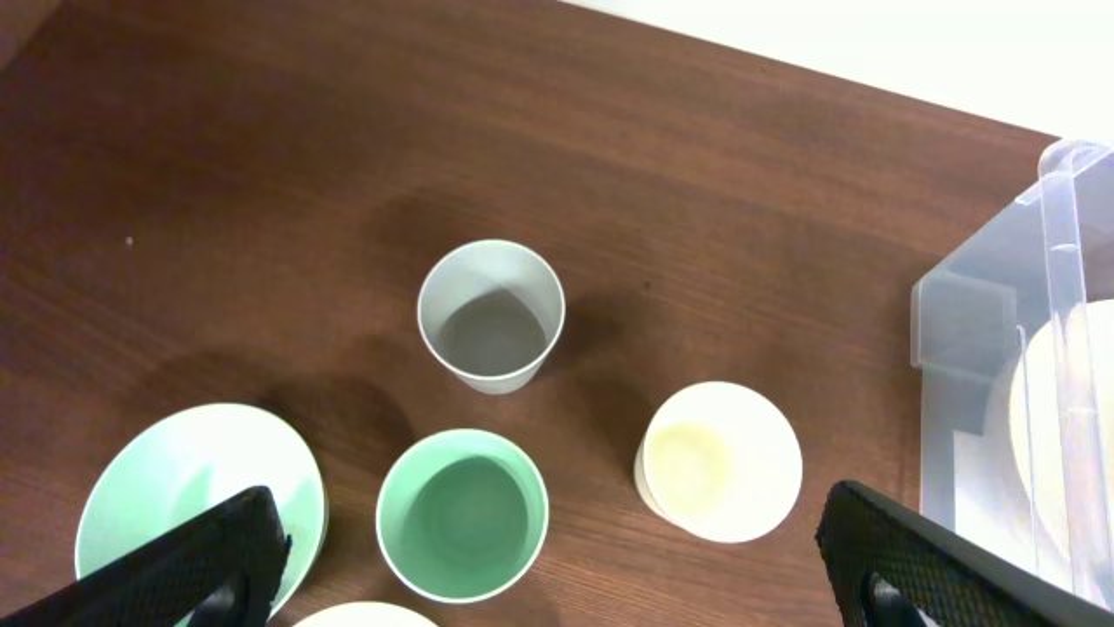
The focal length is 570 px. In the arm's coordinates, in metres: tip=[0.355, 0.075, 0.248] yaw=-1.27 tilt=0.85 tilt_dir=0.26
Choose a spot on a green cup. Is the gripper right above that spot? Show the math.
Green cup: at (462, 512)
Spot straight below the gripper: (536, 534)
Gap right in the image: about -0.042 m
Gap up in the image: about 0.013 m
Image right, in the arm's axes = (cos(yaw), sin(yaw)) = (cos(-1.27), sin(-1.27)) = (0.296, -0.955)
Image up, in the arm's axes = (-sin(yaw), cos(yaw)) = (0.955, 0.296)
Move = gap right * image right + gap up * image up = -0.042 * (0.296, -0.955) + 0.013 * (0.955, 0.296) = (0.000, 0.044) m
Goal = tip + move = (0.355, 0.075) + (0.000, 0.044) = (0.355, 0.119) m
Distance to move = sqrt(0.000^2 + 0.044^2) = 0.044 m
Lined up (within 0.02 m)? 0.044 >= 0.02, so no
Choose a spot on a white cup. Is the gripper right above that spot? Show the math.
White cup: at (718, 462)
Spot straight below the gripper: (536, 534)
Gap right in the image: about 0.112 m
Gap up in the image: about 0.044 m
Image right, in the arm's axes = (cos(yaw), sin(yaw)) = (cos(-1.27), sin(-1.27)) = (0.296, -0.955)
Image up, in the arm's axes = (-sin(yaw), cos(yaw)) = (0.955, 0.296)
Move = gap right * image right + gap up * image up = 0.112 * (0.296, -0.955) + 0.044 * (0.955, 0.296) = (0.075, -0.094) m
Goal = tip + move = (0.355, 0.075) + (0.075, -0.094) = (0.430, -0.019) m
Distance to move = sqrt(0.075^2 + (-0.094)^2) = 0.120 m
Lined up (within 0.02 m)? 0.120 >= 0.02, so no
